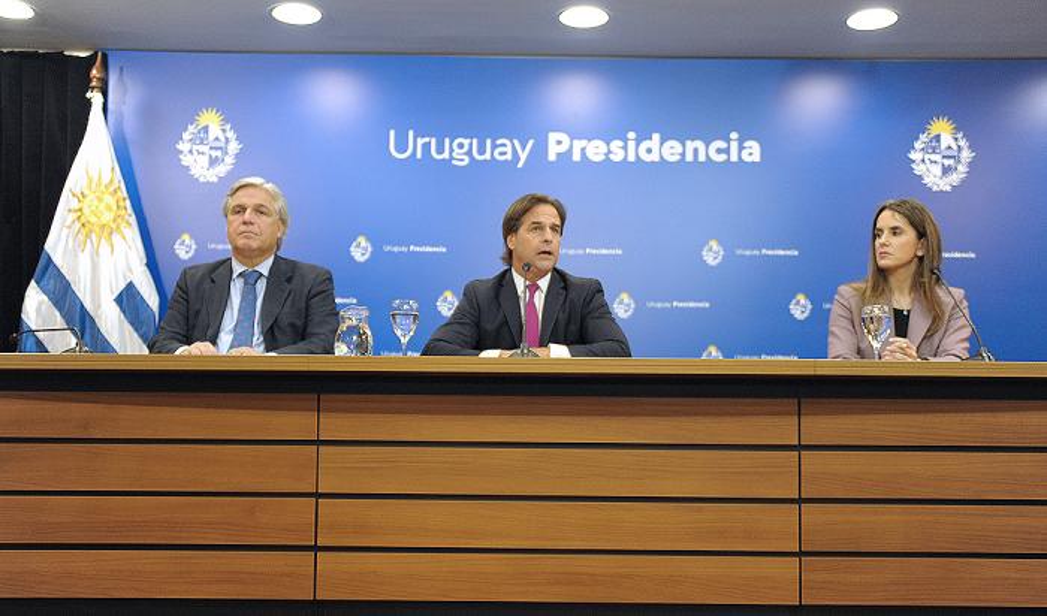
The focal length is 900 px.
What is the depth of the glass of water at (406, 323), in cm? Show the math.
Edges: (404, 299), (404, 355)
Real size parallel to the image plane ≈ 18.0 cm
Size in pixels = 355 - 299 = 56 px
Distance = focal length × real size / size in pixels = 900 × 18.0 / 56 = 289.3 cm
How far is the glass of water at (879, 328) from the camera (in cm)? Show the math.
Edges: (872, 304), (878, 359)
Real size parallel to the image plane ≈ 17.3 cm
Size in pixels = √((878 - 872)² + (359 - 304)²) = 55 px
Distance = focal length × real size / size in pixels = 900 × 17.3 / 55 = 283.1 cm
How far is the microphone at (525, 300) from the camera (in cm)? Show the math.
Edges: (525, 263), (524, 357)
Real size parallel to the image plane ≈ 30.1 cm
Size in pixels = √((525 - 524)² + (357 - 263)²) = 94 px
Distance = focal length × real size / size in pixels = 900 × 30.1 / 94 = 288.2 cm
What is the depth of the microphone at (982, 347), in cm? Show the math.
Edges: (934, 270), (990, 362)
Real size parallel to the image plane ≈ 33.8 cm
Size in pixels = √((990 - 934)² + (362 - 270)²) = 108 px
Distance = focal length × real size / size in pixels = 900 × 33.8 / 108 = 281.7 cm
